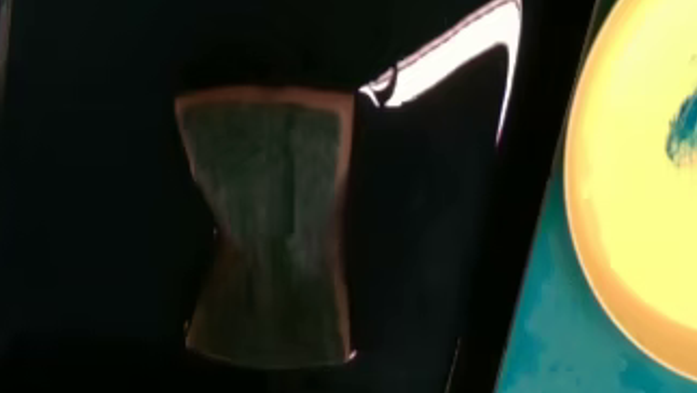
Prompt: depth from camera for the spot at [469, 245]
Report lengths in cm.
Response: 25.5 centimetres

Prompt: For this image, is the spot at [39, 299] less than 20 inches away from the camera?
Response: Yes

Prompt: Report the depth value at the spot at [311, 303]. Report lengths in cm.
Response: 23.9 centimetres

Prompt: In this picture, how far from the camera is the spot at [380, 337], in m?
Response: 0.264 metres

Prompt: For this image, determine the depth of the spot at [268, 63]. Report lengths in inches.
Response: 9.6 inches

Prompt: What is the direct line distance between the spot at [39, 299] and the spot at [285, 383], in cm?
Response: 8.9 centimetres

